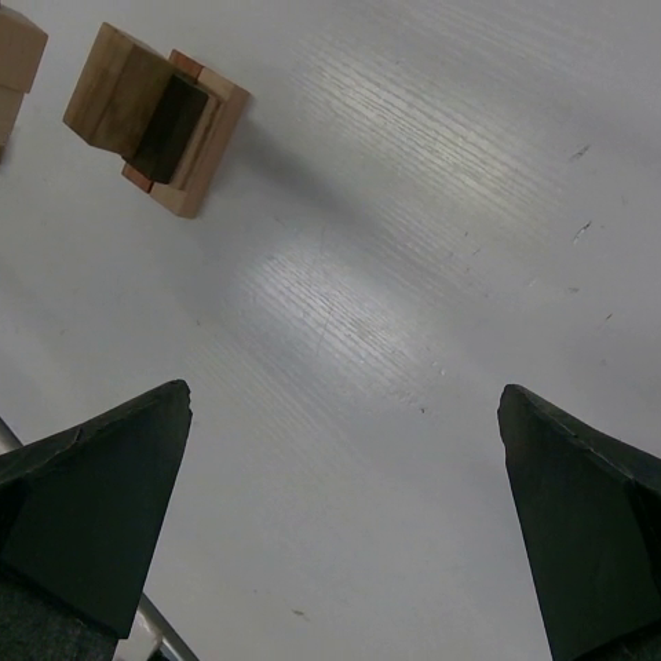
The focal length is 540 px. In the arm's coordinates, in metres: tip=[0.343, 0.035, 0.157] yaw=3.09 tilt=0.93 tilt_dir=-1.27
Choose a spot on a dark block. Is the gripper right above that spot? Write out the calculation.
Dark block: pixel (172, 124)
Spot straight below the gripper: (474, 356)
Error right in the image: about -0.163 m
Error up in the image: about 0.131 m
Image right, in the arm's axes = (cos(yaw), sin(yaw)) = (cos(3.09), sin(3.09)) = (-0.999, 0.052)
Image up, in the arm's axes = (-sin(yaw), cos(yaw)) = (-0.052, -0.999)
Move = error right * image right + error up * image up = -0.163 * (-0.999, 0.052) + 0.131 * (-0.052, -0.999) = (0.156, -0.139) m
New position = tip + move = (0.343, 0.035) + (0.156, -0.139) = (0.499, -0.104) m
Distance to move = sqrt(0.156^2 + (-0.139)^2) = 0.209 m
Lined up (within 0.02 m)? 0.209 >= 0.02, so no
